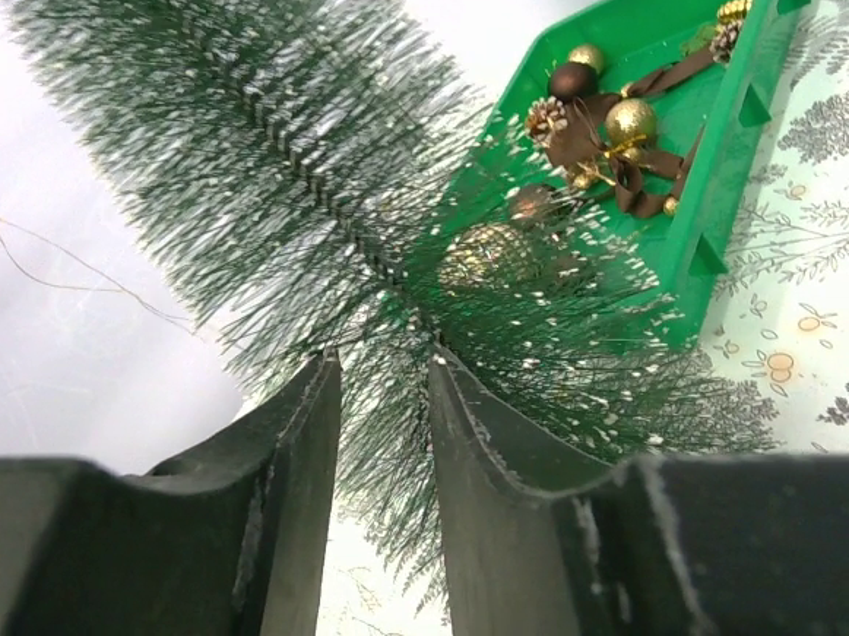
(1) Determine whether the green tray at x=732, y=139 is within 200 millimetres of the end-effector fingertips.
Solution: No
